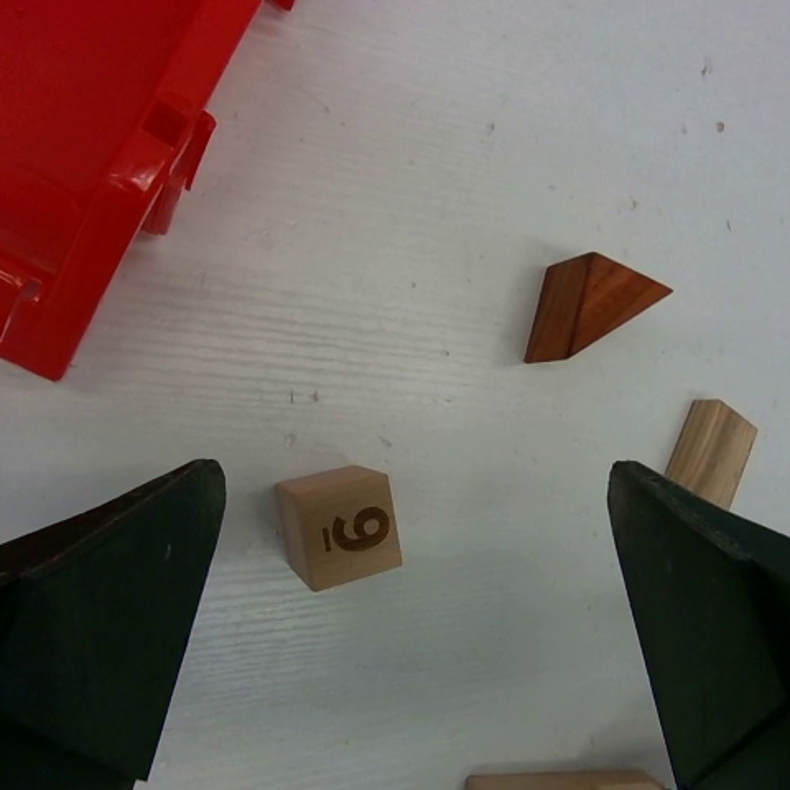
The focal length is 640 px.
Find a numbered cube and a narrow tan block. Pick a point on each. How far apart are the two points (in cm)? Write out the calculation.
Numbered cube: at (339, 527), depth ≈ 19.1 cm
Narrow tan block: at (713, 450), depth ≈ 28.3 cm
Gap in the image plane ≈ 15.1 cm
Depth gap = 28.3 - 19.1 = 9.2 cm
Straight-line distance = √(gap in the image plane² + depth gap²) = √(15.1² + 9.2²) = 17.7 cm
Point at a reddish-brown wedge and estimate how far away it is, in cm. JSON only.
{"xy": [586, 306], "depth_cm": 23.3}
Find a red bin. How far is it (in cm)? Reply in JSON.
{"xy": [56, 165], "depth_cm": 18.4}
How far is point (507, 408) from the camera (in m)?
0.252
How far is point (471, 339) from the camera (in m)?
0.245
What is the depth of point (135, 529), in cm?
10.8
